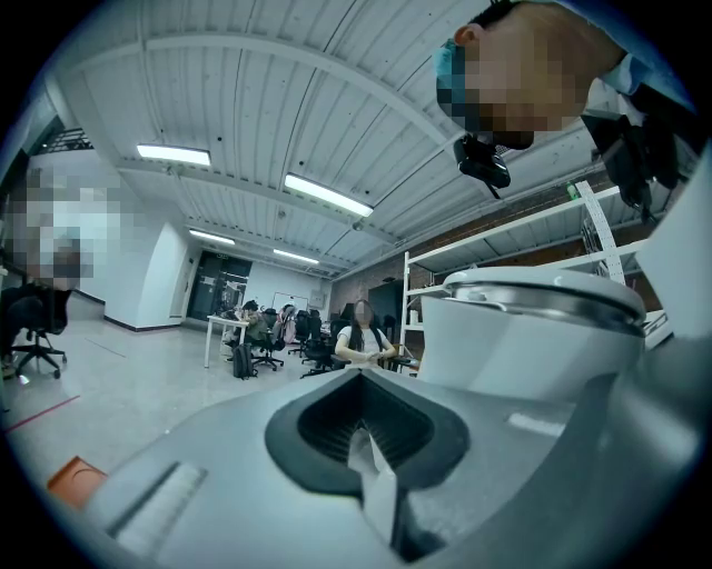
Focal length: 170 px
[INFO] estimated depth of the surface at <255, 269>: 4544 millimetres
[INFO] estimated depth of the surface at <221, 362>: 2100 millimetres
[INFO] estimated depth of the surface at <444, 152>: 1433 millimetres
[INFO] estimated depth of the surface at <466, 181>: 1727 millimetres
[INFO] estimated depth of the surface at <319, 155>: 1686 millimetres
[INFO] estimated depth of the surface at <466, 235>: 2018 millimetres
